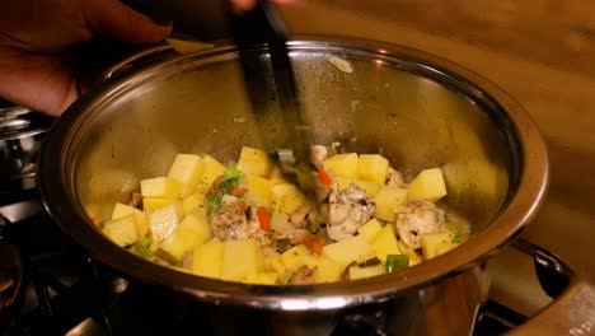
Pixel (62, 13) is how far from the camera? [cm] 62.7
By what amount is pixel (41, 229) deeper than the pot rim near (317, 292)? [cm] 22.4
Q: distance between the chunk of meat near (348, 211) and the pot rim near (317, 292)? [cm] 13.5
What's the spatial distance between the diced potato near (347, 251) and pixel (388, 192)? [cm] 6.5
